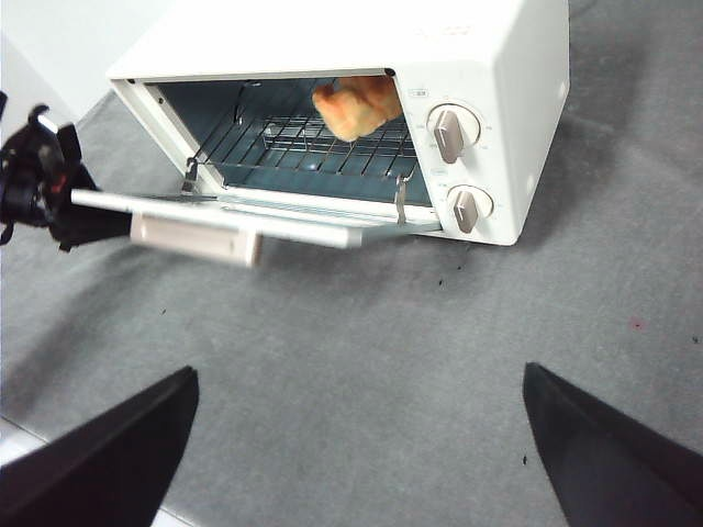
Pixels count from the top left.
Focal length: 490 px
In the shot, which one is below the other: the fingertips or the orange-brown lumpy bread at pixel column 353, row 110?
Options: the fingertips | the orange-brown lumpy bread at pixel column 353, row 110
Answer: the fingertips
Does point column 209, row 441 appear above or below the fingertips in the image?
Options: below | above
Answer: below
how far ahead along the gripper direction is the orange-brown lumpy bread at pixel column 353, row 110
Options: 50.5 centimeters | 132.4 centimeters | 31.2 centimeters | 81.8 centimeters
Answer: 31.2 centimeters
